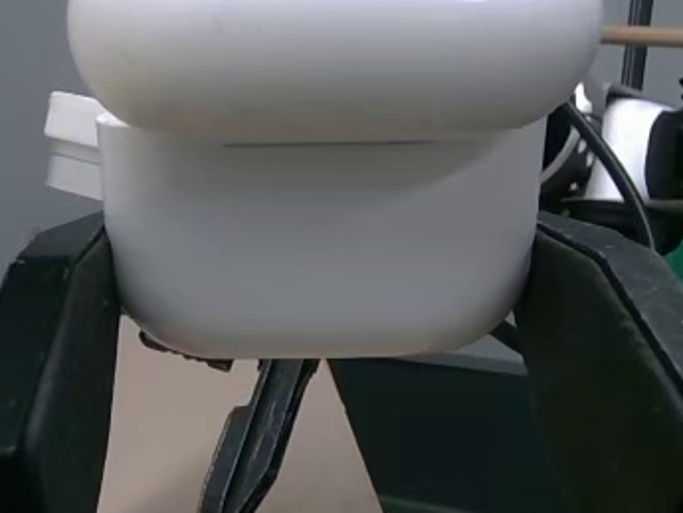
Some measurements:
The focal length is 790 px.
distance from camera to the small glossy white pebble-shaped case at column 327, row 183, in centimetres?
8.5 centimetres

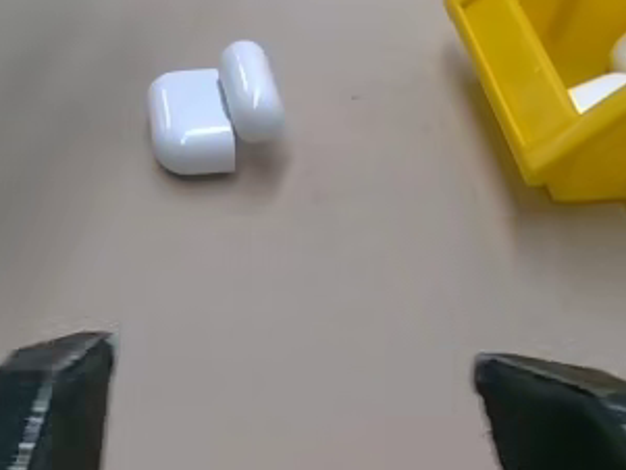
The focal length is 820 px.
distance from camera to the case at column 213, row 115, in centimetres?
31.6 centimetres

